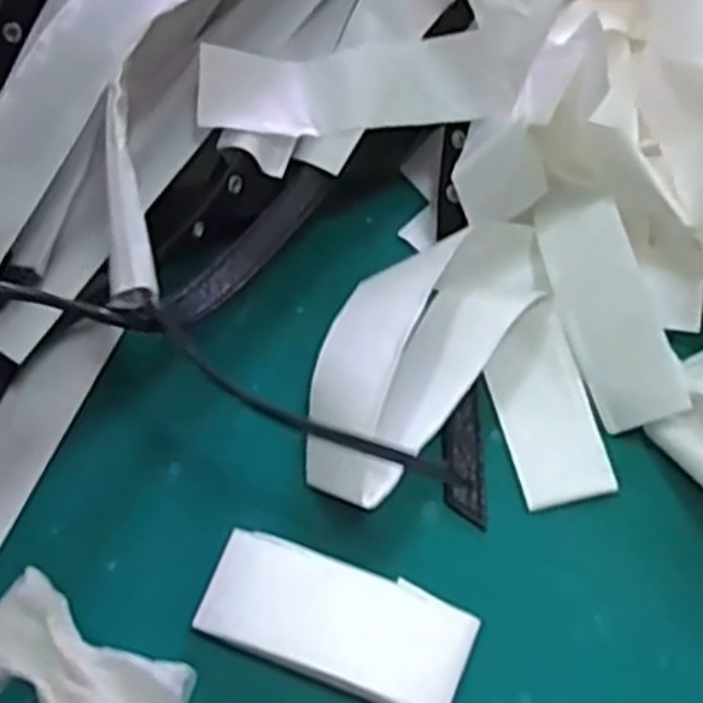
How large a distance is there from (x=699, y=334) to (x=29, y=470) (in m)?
0.35

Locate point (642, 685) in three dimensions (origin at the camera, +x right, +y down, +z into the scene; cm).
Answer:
(13.2, 15.1, 41.6)

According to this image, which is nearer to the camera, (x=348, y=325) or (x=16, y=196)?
(x=16, y=196)

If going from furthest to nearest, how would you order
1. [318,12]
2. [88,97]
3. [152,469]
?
[318,12] > [152,469] > [88,97]

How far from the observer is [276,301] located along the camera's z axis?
0.48 meters

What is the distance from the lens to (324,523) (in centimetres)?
43.8

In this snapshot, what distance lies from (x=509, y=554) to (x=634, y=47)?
273 millimetres

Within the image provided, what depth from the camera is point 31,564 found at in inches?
16.38

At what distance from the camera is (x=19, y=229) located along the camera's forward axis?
40.7 centimetres

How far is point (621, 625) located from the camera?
0.43 meters

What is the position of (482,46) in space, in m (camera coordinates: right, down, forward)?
(0.070, -0.163, 0.473)

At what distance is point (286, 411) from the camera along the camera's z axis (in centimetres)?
45.0

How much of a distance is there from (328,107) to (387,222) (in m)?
0.08

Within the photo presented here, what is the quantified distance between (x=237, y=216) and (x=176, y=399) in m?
0.10

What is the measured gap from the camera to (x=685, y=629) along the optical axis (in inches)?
16.61

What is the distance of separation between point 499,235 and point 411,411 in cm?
11.6

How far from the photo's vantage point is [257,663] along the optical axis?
409 millimetres

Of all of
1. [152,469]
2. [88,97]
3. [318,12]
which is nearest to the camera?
[88,97]

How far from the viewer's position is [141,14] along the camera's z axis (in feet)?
1.32

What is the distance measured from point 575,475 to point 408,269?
0.432 ft

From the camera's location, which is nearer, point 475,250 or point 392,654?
point 392,654

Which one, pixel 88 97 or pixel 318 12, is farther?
pixel 318 12

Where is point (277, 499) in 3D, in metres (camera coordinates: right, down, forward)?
(-0.036, 0.071, 0.439)
